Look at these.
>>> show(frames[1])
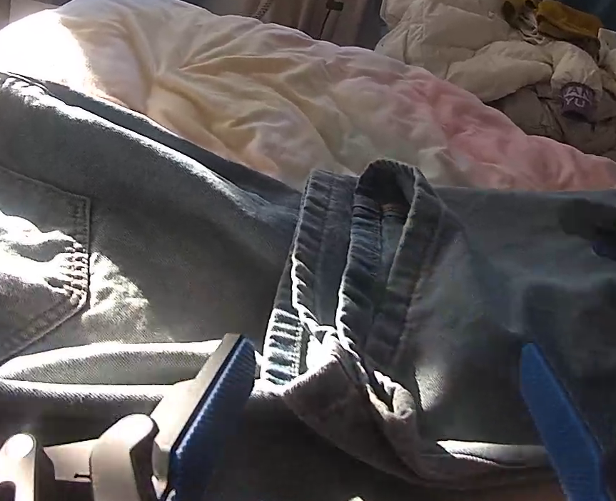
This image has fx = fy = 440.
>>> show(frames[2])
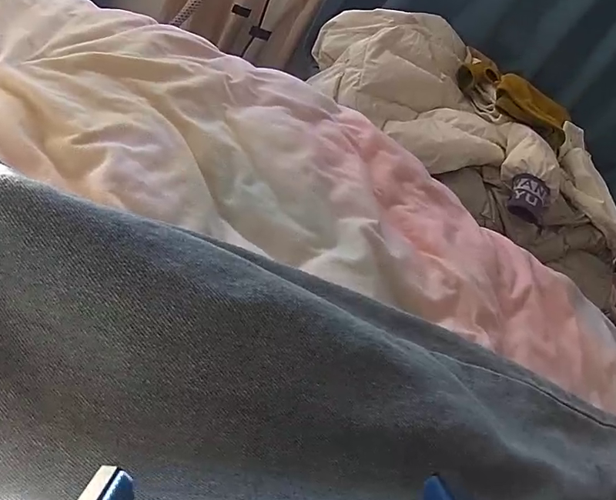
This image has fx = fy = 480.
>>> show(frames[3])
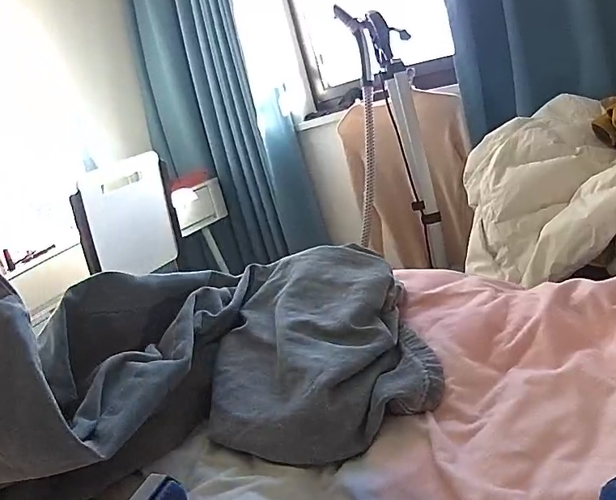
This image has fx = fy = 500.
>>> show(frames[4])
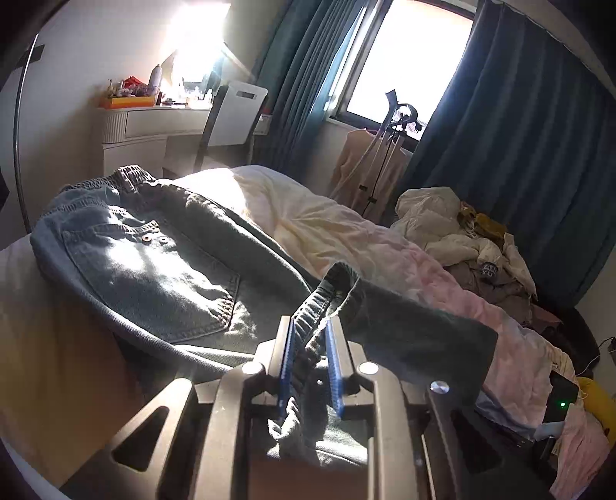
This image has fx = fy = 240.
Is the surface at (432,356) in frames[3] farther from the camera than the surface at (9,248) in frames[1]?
yes
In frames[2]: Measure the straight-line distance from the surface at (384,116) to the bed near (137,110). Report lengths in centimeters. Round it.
67 cm
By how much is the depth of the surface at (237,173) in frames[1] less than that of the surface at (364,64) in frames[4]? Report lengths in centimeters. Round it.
92 cm
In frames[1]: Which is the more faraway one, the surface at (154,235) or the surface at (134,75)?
the surface at (134,75)
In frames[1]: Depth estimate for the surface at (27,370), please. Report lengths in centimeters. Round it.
14 cm
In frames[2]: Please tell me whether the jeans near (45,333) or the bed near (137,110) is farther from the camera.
the bed
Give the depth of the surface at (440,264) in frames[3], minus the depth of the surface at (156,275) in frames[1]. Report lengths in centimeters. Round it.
108 cm
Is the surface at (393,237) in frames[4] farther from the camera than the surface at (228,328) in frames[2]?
yes
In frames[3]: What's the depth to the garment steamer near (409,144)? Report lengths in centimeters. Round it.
122 cm
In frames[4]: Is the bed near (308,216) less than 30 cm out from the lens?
no
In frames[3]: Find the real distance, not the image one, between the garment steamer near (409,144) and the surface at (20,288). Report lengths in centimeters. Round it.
113 cm
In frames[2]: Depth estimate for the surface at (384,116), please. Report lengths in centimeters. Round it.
89 cm
